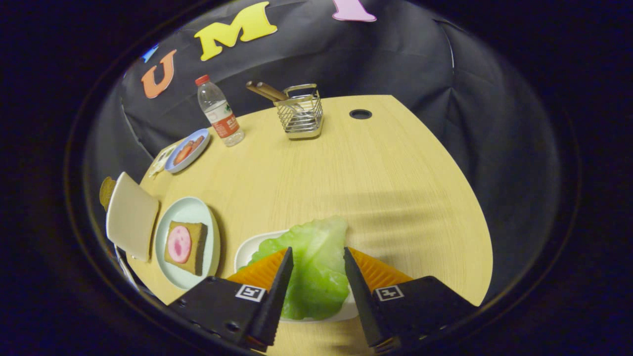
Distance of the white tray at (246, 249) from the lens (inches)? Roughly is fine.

7 in.

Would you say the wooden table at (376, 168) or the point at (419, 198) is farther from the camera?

The wooden table at (376, 168).

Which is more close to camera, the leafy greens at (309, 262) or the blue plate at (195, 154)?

The leafy greens.

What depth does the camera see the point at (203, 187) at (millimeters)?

280 mm.

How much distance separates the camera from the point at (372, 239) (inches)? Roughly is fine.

7 in.

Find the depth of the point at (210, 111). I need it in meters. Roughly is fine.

0.26 m.

